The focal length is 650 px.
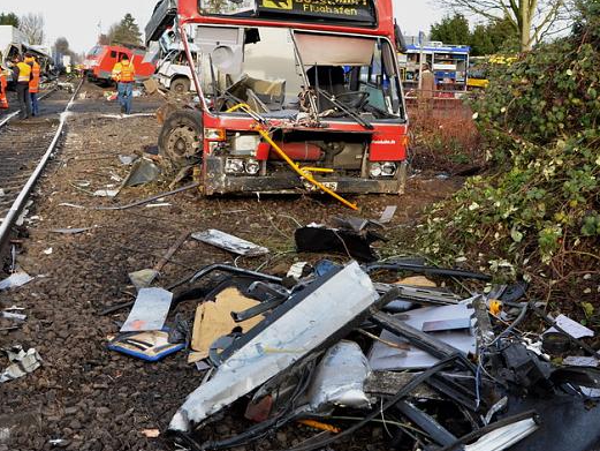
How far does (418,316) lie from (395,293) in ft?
1.37

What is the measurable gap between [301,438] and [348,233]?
3.17m

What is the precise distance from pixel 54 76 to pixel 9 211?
43.2m

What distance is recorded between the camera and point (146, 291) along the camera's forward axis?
5333mm

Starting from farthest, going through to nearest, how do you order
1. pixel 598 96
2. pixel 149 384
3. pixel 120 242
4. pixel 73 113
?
pixel 73 113 > pixel 120 242 > pixel 598 96 > pixel 149 384

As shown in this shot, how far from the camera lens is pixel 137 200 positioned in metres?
9.11

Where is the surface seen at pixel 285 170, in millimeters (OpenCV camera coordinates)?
(-195, -731, 8548)

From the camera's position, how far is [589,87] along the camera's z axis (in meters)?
5.69

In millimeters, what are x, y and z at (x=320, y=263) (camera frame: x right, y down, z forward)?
(168, 304, 5188)

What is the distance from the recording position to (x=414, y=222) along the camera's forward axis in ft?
26.1

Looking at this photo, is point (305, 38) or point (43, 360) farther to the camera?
point (305, 38)

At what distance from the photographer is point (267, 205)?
28.6ft

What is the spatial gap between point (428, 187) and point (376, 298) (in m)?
6.76

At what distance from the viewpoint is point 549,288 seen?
4.63m

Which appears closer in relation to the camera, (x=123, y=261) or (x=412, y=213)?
(x=123, y=261)

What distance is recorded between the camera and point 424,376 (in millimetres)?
3546

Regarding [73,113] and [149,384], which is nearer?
[149,384]

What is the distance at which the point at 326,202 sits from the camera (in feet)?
29.2

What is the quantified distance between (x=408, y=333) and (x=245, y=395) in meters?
1.06

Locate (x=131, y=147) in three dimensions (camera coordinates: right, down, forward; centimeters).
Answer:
(-361, -169, 1400)

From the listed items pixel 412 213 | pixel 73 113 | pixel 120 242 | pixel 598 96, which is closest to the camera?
pixel 598 96

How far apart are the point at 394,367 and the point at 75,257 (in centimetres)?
393

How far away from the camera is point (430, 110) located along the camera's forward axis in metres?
15.5
